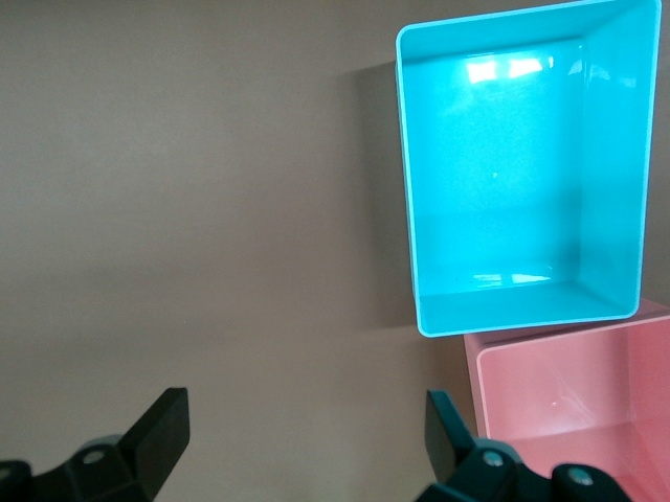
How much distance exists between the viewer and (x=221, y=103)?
0.490 meters

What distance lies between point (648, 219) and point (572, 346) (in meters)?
0.192

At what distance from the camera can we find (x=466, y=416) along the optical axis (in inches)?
22.81

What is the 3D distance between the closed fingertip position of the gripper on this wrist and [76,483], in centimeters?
8.5

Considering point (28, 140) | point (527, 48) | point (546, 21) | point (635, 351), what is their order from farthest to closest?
point (635, 351) > point (28, 140) > point (527, 48) > point (546, 21)

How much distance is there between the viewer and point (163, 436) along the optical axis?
0.418 ft

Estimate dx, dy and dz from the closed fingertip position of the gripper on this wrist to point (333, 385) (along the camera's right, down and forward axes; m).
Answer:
(0.005, 0.128, 0.409)

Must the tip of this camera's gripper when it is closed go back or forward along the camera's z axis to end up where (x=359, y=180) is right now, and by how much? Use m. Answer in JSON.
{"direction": "forward", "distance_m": 0.344}

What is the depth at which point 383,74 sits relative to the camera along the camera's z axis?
1.568 ft

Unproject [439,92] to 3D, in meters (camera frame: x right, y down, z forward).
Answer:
(0.121, -0.192, 0.482)

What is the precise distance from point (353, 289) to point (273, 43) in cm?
31.7

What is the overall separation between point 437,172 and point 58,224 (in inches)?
19.60

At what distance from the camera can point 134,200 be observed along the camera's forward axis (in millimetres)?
520

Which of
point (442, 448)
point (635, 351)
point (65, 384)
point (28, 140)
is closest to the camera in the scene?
point (442, 448)

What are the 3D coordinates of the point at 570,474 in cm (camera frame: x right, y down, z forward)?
(5.6, 5.3, 9.6)

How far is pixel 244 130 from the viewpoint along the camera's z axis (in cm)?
49.7

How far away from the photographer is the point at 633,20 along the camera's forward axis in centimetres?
38.8

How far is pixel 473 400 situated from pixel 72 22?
69.0 centimetres

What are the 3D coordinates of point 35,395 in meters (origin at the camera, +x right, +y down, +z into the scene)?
(-0.445, 0.211, 0.590)

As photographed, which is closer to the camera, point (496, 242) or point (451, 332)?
point (451, 332)

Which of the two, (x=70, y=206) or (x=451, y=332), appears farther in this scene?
(x=70, y=206)

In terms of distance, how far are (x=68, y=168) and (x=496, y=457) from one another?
0.585 metres

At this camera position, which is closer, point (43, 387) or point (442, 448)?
point (442, 448)

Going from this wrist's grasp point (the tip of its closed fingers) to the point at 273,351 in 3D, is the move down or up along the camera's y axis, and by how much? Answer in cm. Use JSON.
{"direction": "down", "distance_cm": 7.9}

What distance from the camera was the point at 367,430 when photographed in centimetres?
58.8

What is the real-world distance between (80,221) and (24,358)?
0.227 metres

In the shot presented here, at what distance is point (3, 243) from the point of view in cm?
53.8
